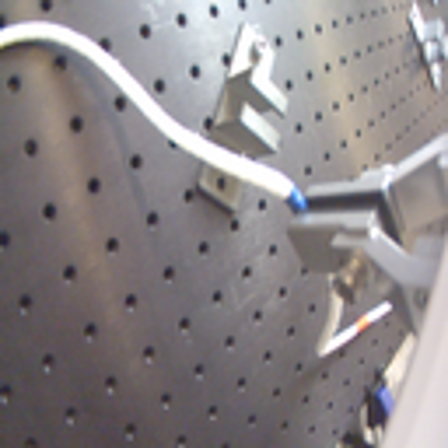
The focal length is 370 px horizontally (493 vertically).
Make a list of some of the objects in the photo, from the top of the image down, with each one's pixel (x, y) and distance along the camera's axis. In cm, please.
metal bracket: [428, 33], 38.3 cm
metal bracket: [239, 124], 19.5 cm

